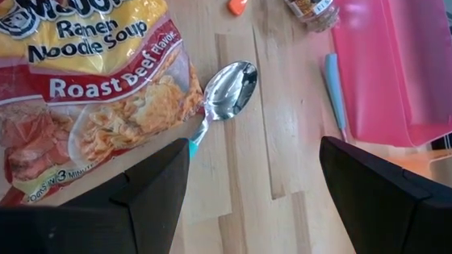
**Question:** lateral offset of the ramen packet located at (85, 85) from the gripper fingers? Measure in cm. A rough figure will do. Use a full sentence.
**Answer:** In the left-right direction, the ramen packet located at (85, 85) is displaced from the claw by 9 cm left.

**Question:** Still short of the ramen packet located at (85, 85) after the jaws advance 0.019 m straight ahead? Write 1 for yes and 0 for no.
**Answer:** 1

